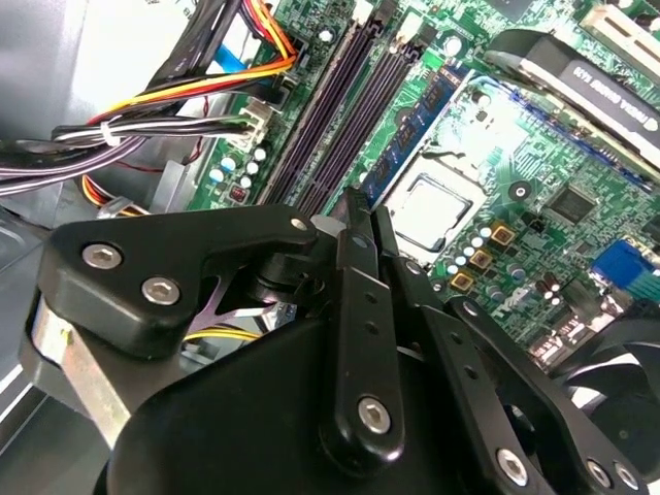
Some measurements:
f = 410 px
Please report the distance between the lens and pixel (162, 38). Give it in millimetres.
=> I'd estimate 211 mm.
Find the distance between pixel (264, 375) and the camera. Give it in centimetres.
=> Looks like 7.1 cm.
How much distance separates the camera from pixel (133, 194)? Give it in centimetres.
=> 25.1 cm.
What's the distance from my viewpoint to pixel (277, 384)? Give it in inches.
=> Depth: 2.8 in.
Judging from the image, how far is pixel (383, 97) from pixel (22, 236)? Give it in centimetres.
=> 22.6 cm or so.
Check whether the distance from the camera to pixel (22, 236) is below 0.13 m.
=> no
